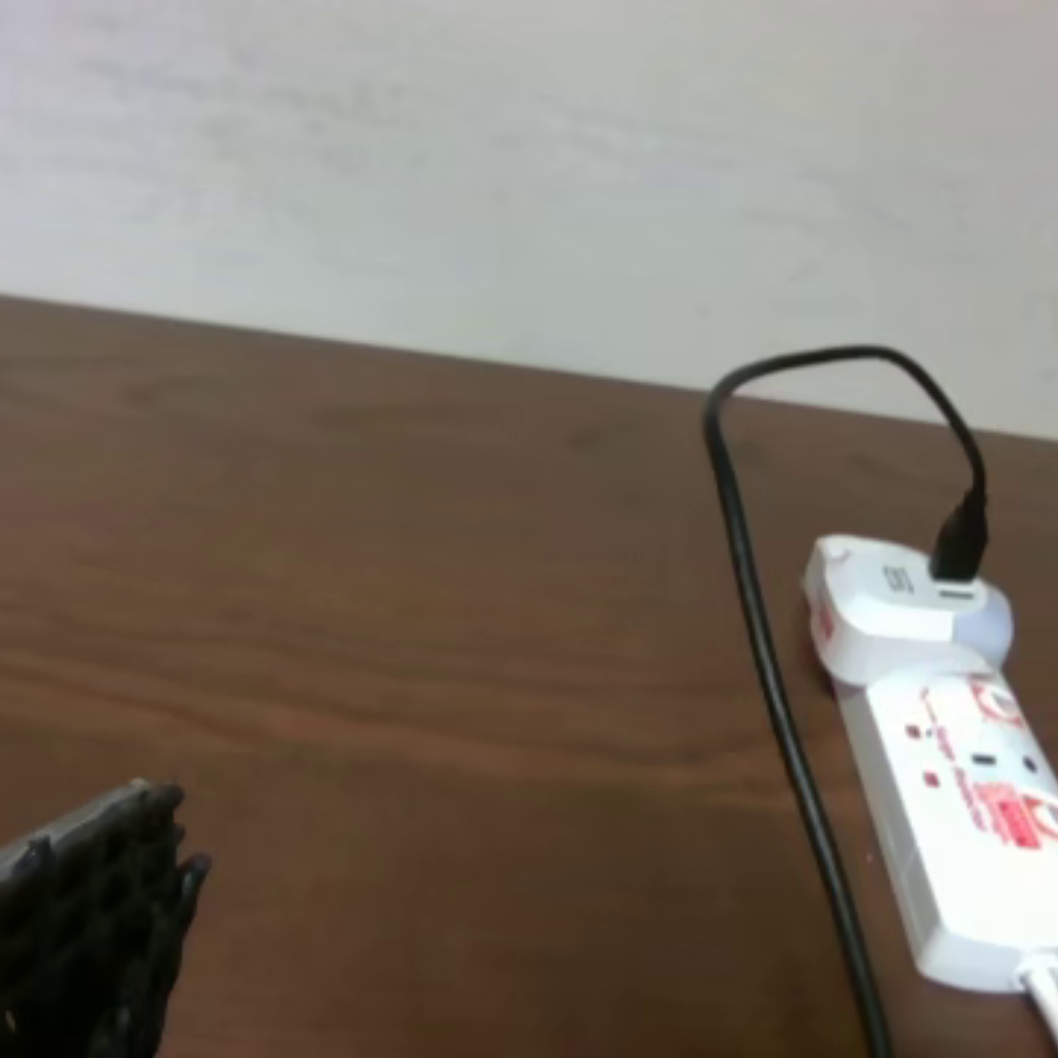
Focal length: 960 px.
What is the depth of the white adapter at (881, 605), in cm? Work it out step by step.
Actual span ≈ 6.8 cm
Edge pixels: (813, 615), (997, 590)
Span in pixels = √((997 − 813)² + (615 − 590)²) = 186 px
Depth = focal length × actual span / span in pixels = 960 × 6.8 / 186 = 35.1 cm
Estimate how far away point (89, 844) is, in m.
0.079
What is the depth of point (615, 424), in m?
0.550
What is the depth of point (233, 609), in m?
0.369
